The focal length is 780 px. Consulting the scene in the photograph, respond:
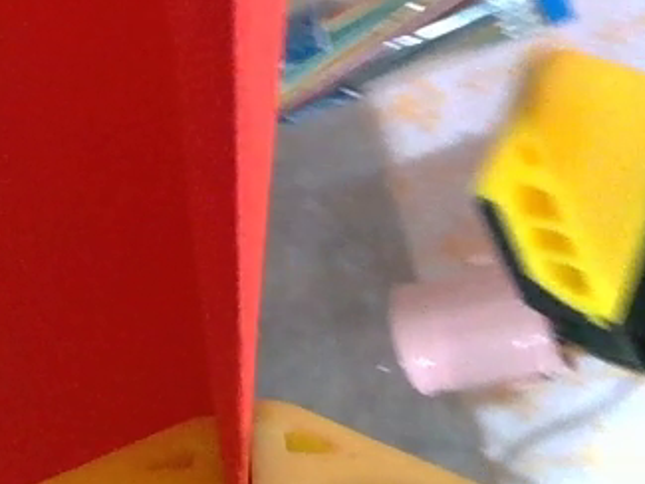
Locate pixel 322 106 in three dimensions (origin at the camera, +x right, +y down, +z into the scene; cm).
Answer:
(0.0, -8.6, 49.1)

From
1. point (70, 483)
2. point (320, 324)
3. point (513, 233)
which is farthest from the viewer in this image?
point (320, 324)

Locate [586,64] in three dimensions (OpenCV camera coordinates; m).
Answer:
(0.051, -0.035, 0.154)

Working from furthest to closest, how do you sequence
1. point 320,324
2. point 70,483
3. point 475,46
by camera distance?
point 320,324 > point 475,46 > point 70,483

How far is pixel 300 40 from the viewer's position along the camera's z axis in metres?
0.465

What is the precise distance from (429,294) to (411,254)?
0.091 meters

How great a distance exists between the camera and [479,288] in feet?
2.014

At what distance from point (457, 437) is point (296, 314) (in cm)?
27.0

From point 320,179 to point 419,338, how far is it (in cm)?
14.9

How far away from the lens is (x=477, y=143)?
0.727m

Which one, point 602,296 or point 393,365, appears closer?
point 602,296

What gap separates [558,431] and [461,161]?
0.256m

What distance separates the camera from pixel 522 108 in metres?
0.150

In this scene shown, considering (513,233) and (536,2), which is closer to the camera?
(513,233)

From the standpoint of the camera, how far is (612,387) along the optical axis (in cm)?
71.6

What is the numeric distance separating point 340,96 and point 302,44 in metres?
0.041

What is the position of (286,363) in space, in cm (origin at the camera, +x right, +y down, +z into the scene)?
(-2.2, 7.2, 47.4)

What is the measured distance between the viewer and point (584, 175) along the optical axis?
161 mm

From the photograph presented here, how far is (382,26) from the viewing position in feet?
1.474

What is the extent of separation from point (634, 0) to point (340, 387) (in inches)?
16.00

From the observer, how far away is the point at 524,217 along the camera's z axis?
0.168 m

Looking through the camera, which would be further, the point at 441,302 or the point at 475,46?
the point at 441,302

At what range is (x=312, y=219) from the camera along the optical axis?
558 millimetres
